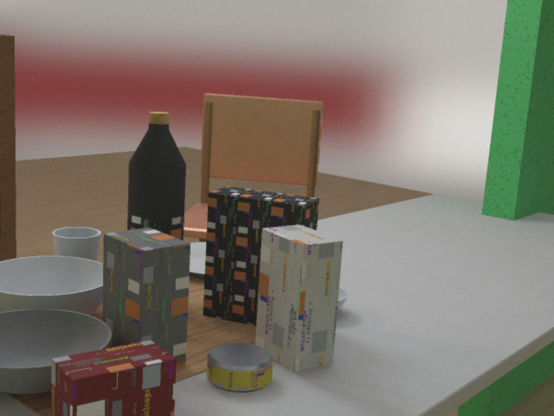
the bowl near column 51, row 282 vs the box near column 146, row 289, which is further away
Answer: the bowl
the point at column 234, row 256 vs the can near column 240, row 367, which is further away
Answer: the point at column 234, row 256
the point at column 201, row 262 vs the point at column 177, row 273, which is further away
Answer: the point at column 201, row 262
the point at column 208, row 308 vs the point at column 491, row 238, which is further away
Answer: the point at column 491, row 238
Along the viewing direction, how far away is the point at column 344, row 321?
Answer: 1.24 m
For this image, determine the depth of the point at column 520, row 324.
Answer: 1.28 m
